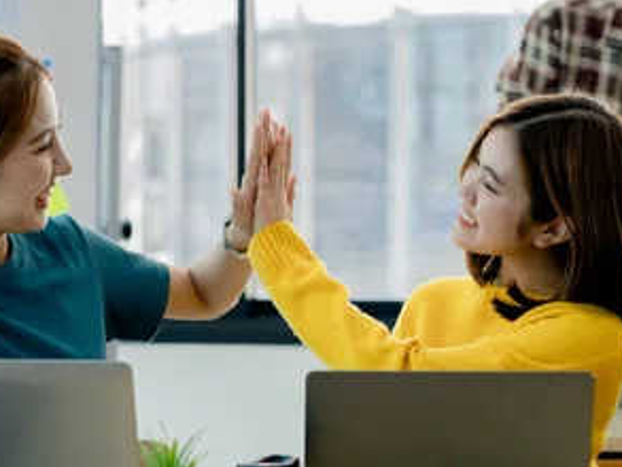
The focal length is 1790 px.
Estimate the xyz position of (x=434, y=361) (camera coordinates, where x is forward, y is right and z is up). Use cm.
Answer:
(208, 14, -15)

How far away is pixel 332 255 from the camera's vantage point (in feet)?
15.4

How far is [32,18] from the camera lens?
3974 millimetres

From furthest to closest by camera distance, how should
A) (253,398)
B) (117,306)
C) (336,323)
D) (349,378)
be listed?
(253,398) > (117,306) > (336,323) > (349,378)

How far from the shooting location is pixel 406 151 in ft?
15.3

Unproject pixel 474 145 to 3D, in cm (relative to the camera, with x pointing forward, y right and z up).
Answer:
(224, 20, 11)

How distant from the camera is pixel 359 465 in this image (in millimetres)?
1695

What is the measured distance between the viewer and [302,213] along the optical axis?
15.5 feet

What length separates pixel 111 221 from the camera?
4226 mm

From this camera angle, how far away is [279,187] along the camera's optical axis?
218 centimetres

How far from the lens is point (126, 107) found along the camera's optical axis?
4797 millimetres

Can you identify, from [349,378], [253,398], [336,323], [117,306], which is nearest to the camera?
[349,378]

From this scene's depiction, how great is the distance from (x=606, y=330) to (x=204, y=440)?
8.73ft

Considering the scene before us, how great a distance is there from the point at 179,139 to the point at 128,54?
263 millimetres

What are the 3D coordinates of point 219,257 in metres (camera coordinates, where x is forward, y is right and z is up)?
(2.46, -0.12, -0.03)

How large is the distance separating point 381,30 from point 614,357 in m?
2.68

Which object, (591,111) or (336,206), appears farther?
(336,206)

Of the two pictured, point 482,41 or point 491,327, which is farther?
point 482,41

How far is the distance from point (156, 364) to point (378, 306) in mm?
595

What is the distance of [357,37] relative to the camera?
4675 mm

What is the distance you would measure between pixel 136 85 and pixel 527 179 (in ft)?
8.99

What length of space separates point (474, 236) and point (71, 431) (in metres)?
0.68

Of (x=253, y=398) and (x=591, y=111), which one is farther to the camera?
(x=253, y=398)
